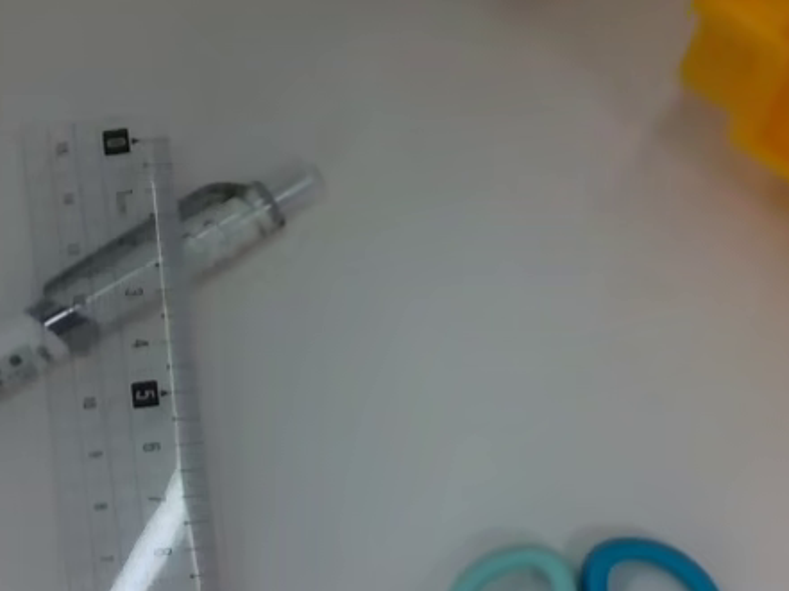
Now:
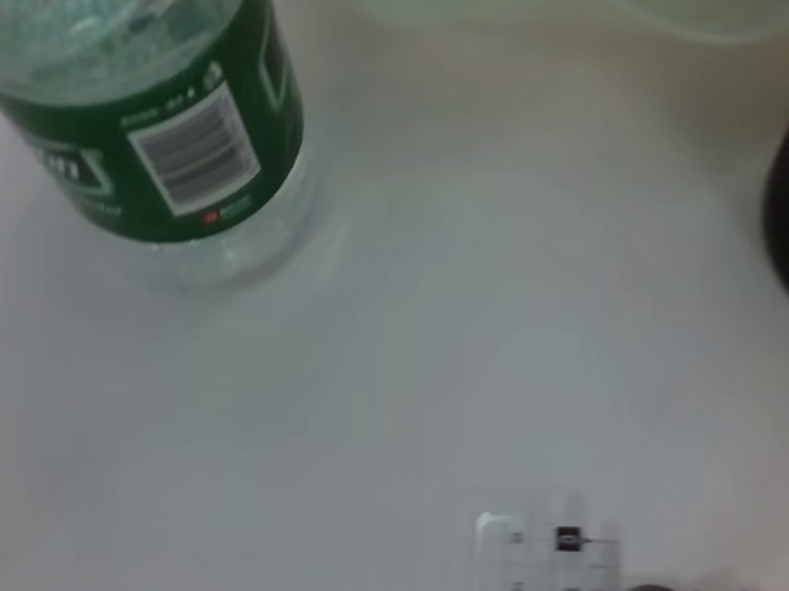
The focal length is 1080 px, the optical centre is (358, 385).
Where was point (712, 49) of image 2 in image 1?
out of view
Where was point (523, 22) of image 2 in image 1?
out of view
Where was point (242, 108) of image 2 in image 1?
out of view
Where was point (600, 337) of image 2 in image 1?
out of view
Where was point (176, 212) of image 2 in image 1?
out of view
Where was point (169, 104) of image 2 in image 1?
out of view
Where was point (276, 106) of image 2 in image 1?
out of view
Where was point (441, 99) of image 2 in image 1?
out of view
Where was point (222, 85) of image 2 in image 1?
out of view
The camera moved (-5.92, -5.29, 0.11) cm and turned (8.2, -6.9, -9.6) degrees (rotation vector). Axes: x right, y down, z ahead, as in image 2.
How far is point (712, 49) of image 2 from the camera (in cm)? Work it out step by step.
Same point in image 1: out of view, so can't triangulate
Depth ≈ 27.5 cm
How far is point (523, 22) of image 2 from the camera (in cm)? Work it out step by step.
Same point in image 1: out of view, so can't triangulate
Depth ≈ 28.4 cm
